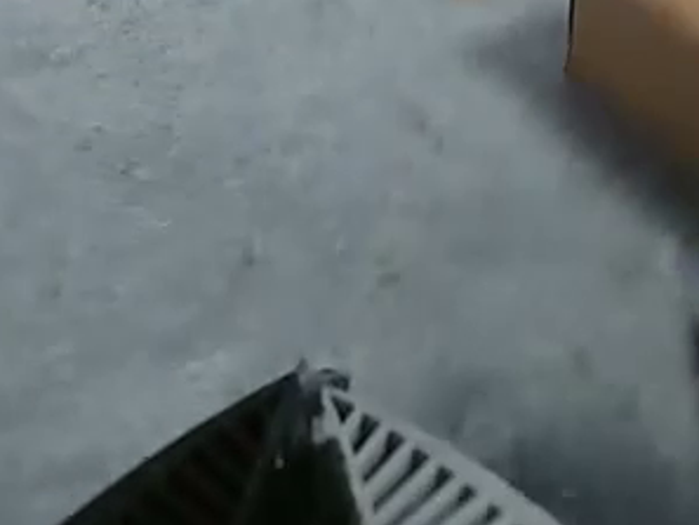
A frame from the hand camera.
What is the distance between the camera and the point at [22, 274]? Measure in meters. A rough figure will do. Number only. 0.30
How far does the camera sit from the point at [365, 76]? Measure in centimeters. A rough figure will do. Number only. 37
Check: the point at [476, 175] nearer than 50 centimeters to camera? yes
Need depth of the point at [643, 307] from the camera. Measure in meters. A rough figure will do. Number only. 0.27
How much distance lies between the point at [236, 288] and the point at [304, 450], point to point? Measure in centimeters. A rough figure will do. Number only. 17
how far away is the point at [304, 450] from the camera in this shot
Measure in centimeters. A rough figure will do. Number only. 12
